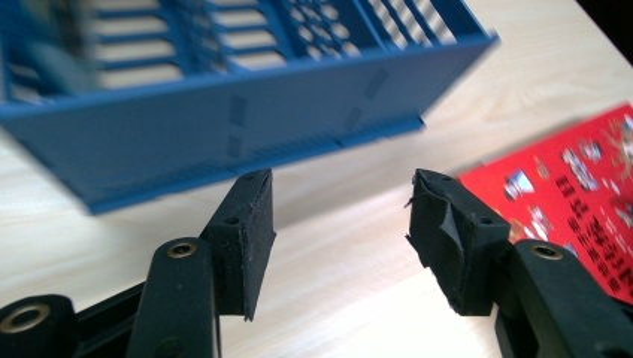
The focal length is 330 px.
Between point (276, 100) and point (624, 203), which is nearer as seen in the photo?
point (276, 100)

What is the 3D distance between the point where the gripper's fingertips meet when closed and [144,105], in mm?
86

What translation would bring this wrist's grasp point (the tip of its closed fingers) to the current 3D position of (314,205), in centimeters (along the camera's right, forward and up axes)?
(-1.1, 10.8, -1.1)

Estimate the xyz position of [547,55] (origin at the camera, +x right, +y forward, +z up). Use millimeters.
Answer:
(275, 382, 146)

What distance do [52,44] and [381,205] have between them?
0.206m

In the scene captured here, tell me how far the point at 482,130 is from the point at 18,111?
0.318m

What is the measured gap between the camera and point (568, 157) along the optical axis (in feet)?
0.849

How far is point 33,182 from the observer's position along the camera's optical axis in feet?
0.596

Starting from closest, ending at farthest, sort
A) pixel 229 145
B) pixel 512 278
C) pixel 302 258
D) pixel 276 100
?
pixel 512 278 < pixel 276 100 < pixel 229 145 < pixel 302 258

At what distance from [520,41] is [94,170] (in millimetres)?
443

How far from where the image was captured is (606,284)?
22.0 cm

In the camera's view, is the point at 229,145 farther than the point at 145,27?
No

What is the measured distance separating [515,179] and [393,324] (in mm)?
135

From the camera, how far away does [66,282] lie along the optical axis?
0.547ft

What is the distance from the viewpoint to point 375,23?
29.2 centimetres

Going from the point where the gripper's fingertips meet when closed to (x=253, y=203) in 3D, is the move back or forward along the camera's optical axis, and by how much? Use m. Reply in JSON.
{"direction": "back", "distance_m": 0.031}

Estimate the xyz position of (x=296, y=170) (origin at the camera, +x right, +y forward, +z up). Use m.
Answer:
(-0.014, 0.229, 0.006)

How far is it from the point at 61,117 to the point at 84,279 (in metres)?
0.097

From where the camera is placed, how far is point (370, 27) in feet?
0.860

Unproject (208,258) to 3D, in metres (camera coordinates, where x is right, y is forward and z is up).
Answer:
(-0.022, 0.068, -0.017)

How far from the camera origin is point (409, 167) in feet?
0.844

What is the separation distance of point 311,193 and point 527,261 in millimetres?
167

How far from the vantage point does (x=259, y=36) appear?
27.0cm

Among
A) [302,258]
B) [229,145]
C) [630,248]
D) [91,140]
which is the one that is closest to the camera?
[91,140]

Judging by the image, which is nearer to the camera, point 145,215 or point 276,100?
point 276,100

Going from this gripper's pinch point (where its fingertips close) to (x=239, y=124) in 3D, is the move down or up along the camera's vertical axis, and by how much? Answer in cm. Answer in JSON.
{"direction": "up", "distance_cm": 3.5}

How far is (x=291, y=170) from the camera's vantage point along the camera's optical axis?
0.748 ft
